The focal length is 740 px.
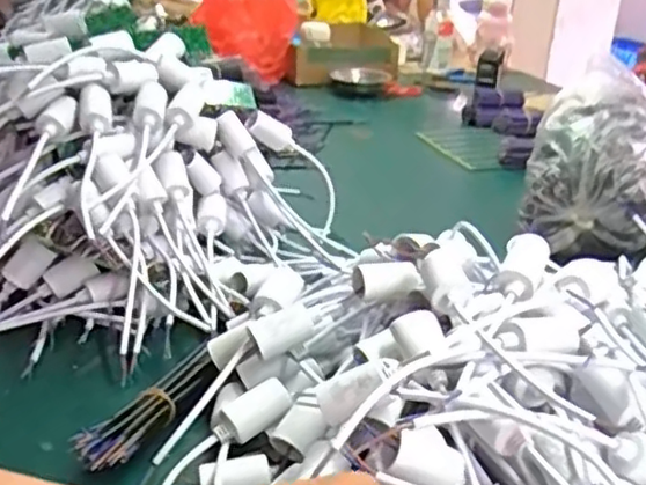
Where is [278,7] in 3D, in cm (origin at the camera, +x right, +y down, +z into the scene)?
(-9.4, -50.0, 161.4)

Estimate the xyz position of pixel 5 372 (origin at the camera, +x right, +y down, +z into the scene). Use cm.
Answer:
(-25.7, 10.5, 60.6)

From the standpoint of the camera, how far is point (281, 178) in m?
1.12

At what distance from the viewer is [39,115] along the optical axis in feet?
2.27

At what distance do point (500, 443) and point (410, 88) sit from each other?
53.62 inches

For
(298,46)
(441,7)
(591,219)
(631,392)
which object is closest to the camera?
(631,392)

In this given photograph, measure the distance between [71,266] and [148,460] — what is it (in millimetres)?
253

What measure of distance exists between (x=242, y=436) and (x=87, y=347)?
0.22 metres

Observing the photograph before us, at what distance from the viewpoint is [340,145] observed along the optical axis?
126.3 cm

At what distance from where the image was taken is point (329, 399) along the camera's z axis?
43.5cm

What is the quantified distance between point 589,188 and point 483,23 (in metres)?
1.13

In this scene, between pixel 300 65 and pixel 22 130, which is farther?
pixel 300 65

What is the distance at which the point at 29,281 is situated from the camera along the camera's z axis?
2.211 ft

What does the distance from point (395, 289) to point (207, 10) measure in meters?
1.30

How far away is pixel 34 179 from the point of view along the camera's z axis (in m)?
0.68

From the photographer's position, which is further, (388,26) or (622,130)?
(388,26)

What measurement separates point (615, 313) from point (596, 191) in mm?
311

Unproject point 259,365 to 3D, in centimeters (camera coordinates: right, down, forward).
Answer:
(-4.6, 8.9, 53.6)

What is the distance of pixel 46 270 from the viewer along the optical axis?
677 mm

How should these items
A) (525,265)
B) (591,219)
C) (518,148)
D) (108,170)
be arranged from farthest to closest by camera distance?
(518,148) > (591,219) > (108,170) > (525,265)

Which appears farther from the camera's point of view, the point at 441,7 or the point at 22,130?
the point at 441,7

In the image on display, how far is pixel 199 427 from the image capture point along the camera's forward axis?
0.51m

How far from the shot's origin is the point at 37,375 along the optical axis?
60.4 cm
